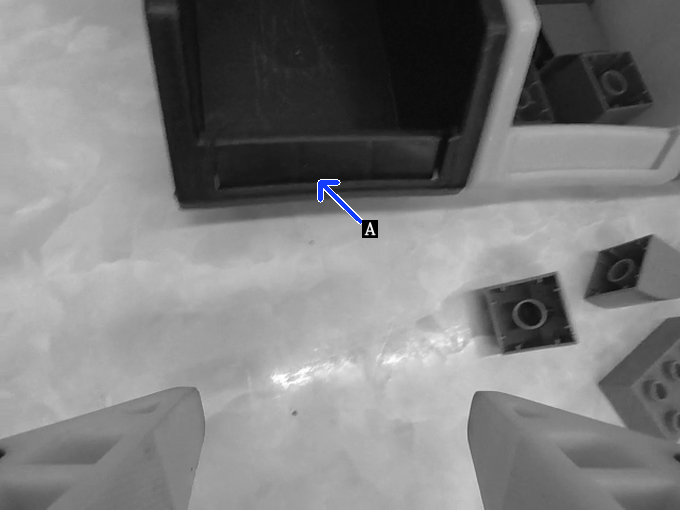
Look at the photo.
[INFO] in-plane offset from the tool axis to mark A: Left by 0.7 cm, up by 2.6 cm
